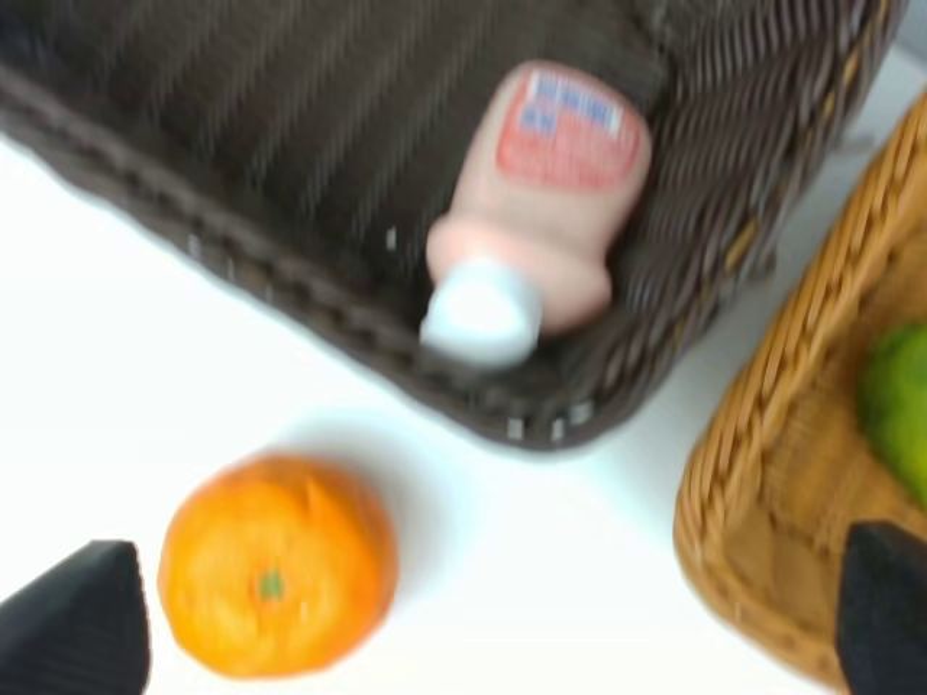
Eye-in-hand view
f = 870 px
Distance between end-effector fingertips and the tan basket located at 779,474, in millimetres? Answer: 205 millimetres
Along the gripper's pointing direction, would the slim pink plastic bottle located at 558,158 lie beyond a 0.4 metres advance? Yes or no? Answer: no
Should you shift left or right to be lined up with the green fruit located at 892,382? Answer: right
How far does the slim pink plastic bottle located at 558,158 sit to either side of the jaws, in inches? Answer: 1.0 inches to the right
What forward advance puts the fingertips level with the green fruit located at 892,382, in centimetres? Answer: 14.5 centimetres
